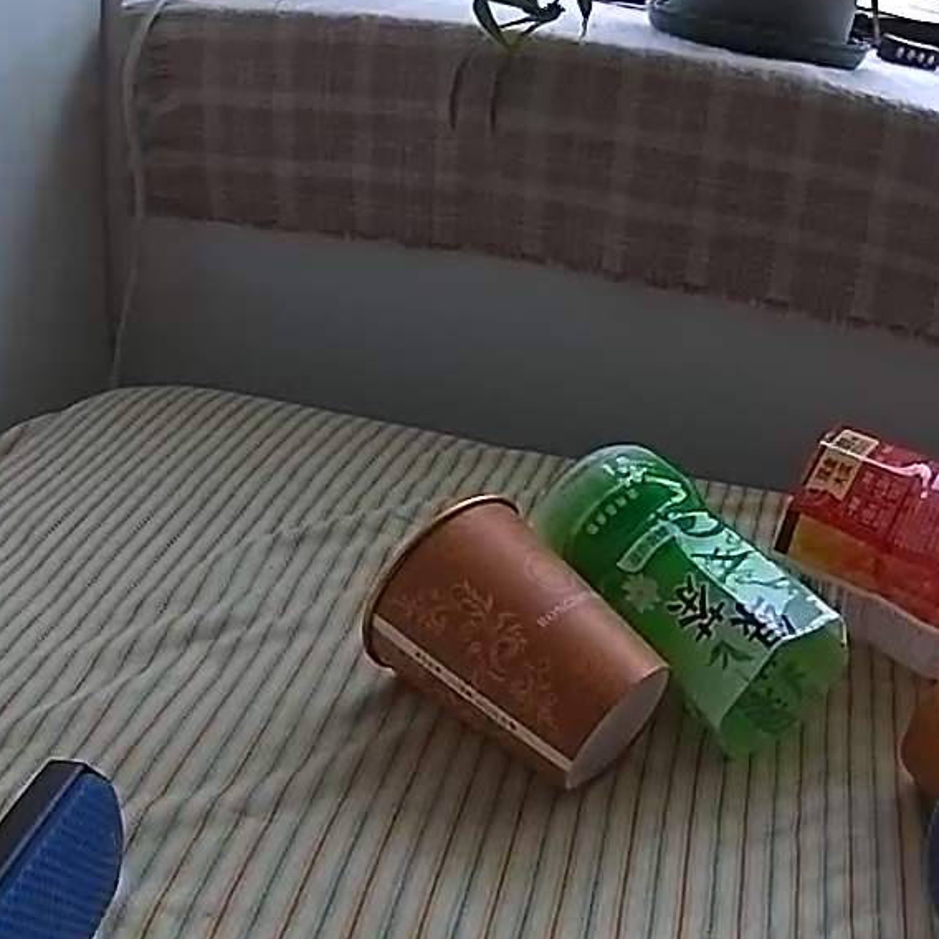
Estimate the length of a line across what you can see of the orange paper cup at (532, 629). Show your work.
True span ≈ 5.9 cm
Edge pixels: (450, 712), (583, 579)
Apparent span = √((583 − 450)² + (712 − 579)²) = 188 px
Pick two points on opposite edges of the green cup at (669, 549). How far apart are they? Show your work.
True span ≈ 12.2 cm
Edge pixels: (591, 454), (806, 714)
Apparent span = √((806 − 591)² + (714 − 454)²) = 337 px
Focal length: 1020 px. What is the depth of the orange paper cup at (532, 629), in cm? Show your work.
Distance = focal length × true span / apparent span = 1020 × 5.9 / 188 = 32.0 cm
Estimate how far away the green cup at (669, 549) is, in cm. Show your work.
Distance = focal length × true span / apparent span = 1020 × 12.2 / 337 = 36.9 cm
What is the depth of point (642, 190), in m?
0.531
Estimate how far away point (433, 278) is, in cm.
57.6
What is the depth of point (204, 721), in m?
0.325
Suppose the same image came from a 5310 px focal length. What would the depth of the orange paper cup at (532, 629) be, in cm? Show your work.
Distance = focal length × true span / apparent span = 5310 × 5.9 / 188 = 166.6 cm
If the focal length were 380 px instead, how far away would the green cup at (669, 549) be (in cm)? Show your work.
Distance = focal length × true span / apparent span = 380 × 12.2 / 337 = 13.8 cm
